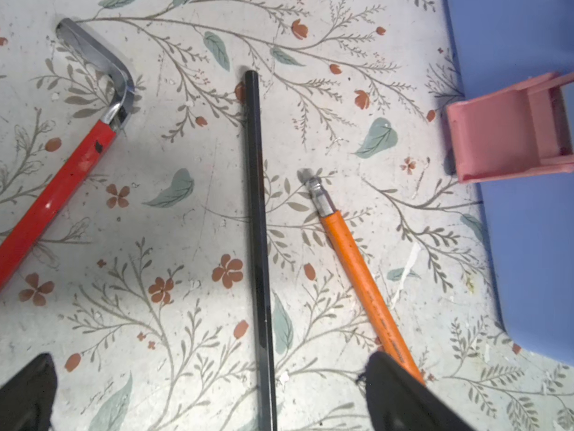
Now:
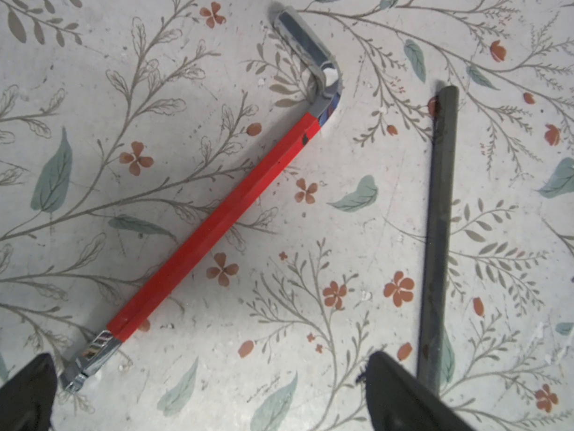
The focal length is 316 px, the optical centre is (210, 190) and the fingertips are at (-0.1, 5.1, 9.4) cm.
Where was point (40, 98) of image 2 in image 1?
out of view
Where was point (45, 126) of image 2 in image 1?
out of view
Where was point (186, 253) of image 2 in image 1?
out of view
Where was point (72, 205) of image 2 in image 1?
out of view
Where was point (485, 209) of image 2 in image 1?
[304, 180]
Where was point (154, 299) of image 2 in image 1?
out of view
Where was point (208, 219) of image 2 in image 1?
[4, 242]
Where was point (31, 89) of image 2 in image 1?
out of view
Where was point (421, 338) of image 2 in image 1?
[257, 313]
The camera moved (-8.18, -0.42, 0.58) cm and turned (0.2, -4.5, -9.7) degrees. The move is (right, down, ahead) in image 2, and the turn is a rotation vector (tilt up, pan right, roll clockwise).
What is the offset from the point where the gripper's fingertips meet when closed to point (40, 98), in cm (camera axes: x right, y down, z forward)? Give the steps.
Same point in image 1: out of view, so can't triangulate
Estimated depth ≈ 13.9 cm
Right of the camera ≈ -7.5 cm
Down from the camera ≈ -3.8 cm
From the fingertips = (right, down, depth) − fingertips = (-7.5, -3.8, 13.9) − (-0.1, 5.1, 9.4) = (-7.4, -8.9, 4.5) cm
Between the fingers? no
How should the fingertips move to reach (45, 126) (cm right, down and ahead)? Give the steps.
Same point in image 1: out of view, so can't triangulate
Estimated depth ≈ 13.9 cm
Right of the camera = (x − centre x) × depth / focal length = (45 − 210) × 13.9 / 316 = -7.3 cm
Down from the camera = (y − centre y) × depth / focal length = (126 − 190) × 13.9 / 316 = -2.8 cm
From the fingertips = (right, down, depth) − fingertips = (-7.3, -2.8, 13.9) − (-0.1, 5.1, 9.4) = (-7.2, -7.9, 4.5) cm
Between the fingers? no
